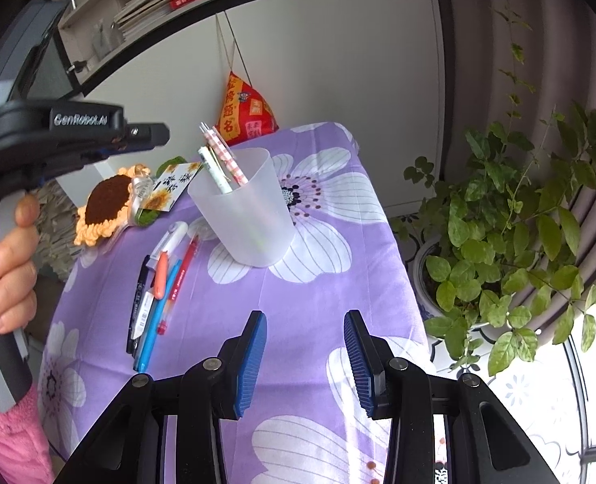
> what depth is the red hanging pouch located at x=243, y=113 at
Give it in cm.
Around 47.2 cm.
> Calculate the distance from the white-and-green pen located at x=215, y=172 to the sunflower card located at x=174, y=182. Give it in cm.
Close to 20.8 cm.
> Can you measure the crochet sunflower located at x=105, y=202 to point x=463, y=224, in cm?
My estimate is 60.2 cm.
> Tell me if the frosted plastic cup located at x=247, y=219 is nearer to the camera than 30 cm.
yes
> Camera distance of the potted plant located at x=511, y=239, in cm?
About 32.6 cm.
